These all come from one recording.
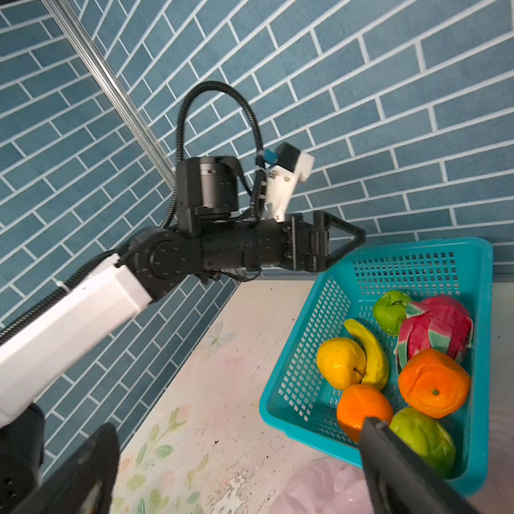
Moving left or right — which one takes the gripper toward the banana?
right
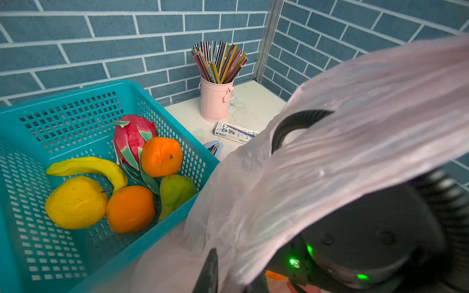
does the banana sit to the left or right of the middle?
left
